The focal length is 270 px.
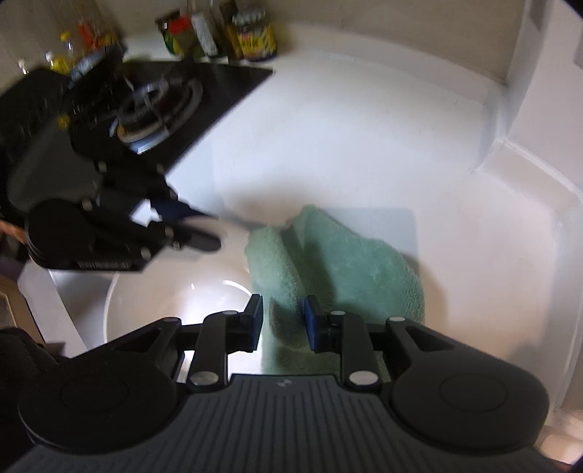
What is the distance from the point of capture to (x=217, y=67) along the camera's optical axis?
0.459 m

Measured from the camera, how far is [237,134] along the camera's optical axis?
36.2 cm

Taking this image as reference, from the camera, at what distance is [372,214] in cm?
27.2

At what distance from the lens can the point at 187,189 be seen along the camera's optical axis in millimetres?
337

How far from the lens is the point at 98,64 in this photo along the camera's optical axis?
47.0 cm

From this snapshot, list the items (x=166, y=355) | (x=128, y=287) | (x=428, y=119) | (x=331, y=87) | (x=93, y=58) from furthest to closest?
(x=93, y=58) → (x=331, y=87) → (x=428, y=119) → (x=128, y=287) → (x=166, y=355)

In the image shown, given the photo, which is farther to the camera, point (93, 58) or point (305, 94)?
point (93, 58)

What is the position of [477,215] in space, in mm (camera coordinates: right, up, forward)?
(215, 22, 246)

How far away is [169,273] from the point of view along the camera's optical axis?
0.252m

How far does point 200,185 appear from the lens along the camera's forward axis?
1.099 ft

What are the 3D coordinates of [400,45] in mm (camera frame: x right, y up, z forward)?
(187, 307, 324)

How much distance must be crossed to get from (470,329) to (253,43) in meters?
0.544

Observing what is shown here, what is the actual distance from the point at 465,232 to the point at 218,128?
1.176 feet

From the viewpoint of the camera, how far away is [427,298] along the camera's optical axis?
0.741ft

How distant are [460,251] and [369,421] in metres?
0.254

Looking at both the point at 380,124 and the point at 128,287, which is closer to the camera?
the point at 128,287

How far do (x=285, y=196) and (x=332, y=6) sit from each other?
1.162 ft

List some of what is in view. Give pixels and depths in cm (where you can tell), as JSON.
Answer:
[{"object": "bowl", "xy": [175, 302], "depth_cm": 25.8}, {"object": "cloth", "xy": [328, 269]}, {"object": "black gas hob", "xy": [164, 98], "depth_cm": 38.7}]
